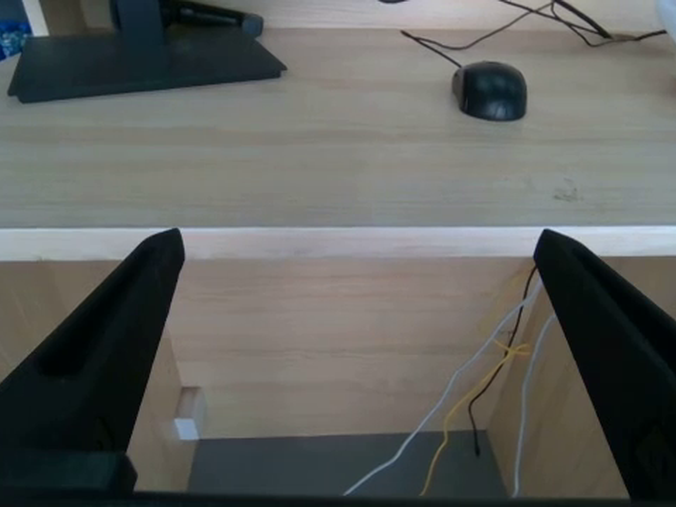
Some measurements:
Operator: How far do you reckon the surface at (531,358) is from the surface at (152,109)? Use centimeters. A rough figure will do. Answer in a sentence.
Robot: In the real scene, the surface at (531,358) and the surface at (152,109) are separated by 85 cm, point to point.
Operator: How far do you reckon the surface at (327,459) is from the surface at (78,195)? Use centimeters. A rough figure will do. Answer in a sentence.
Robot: In the real scene, the surface at (327,459) and the surface at (78,195) are separated by 99 cm, point to point.
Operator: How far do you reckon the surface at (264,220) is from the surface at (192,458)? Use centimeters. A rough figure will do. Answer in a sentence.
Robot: In the real scene, the surface at (264,220) and the surface at (192,458) are separated by 103 cm, point to point.
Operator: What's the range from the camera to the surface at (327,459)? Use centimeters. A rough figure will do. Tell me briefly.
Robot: The depth of the surface at (327,459) is 107 cm.
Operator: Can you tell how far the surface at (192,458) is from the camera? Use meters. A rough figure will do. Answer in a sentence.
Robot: In this image, the depth of the surface at (192,458) is roughly 1.06 m.
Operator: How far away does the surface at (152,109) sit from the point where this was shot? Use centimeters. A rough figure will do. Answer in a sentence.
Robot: In this image, the depth of the surface at (152,109) is roughly 35 cm.
